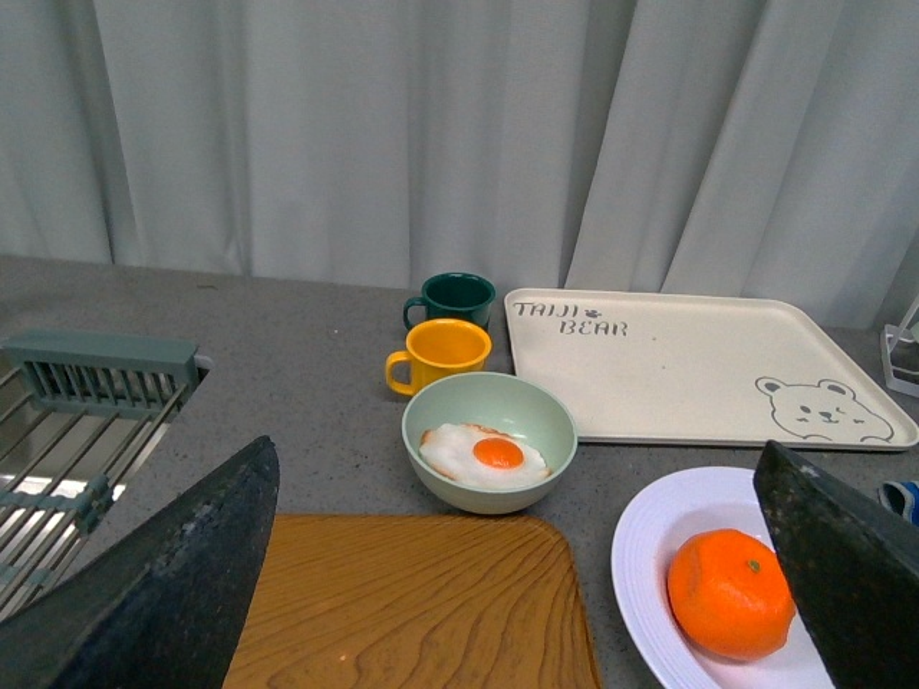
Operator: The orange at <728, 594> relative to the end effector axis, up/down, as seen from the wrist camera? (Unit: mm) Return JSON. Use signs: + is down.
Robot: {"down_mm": 219}
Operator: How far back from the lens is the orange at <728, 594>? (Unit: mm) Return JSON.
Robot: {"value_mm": 329}
